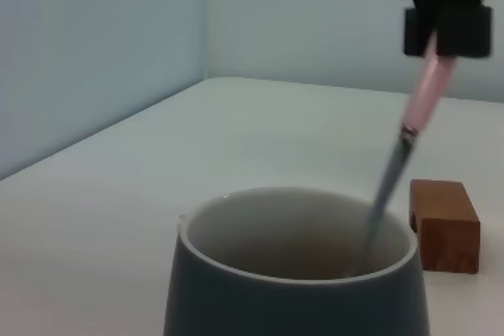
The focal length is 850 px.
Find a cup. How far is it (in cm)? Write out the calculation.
Location: (297, 314)
Edge pixels: (170, 283), (423, 283)
Apparent size = 423 − 170 = 253 px
True size ≈ 7.7 cm
Depth = focal length × true size / apparent size = 850 × 7.7 / 253 = 25.9 cm
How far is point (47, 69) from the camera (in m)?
0.63
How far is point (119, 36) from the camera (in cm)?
72.2
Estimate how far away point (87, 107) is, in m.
0.68
